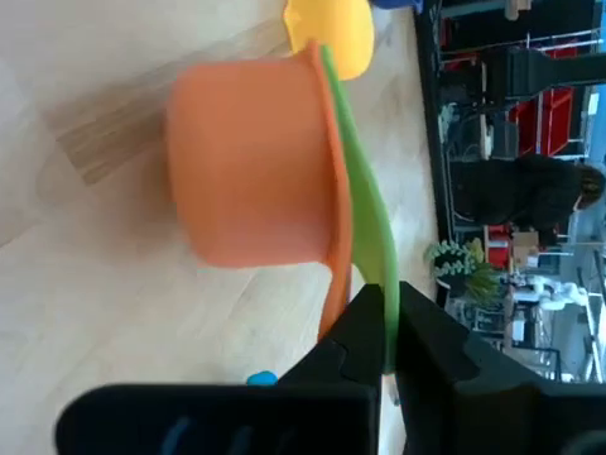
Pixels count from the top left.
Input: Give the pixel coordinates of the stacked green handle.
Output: <370, 264>
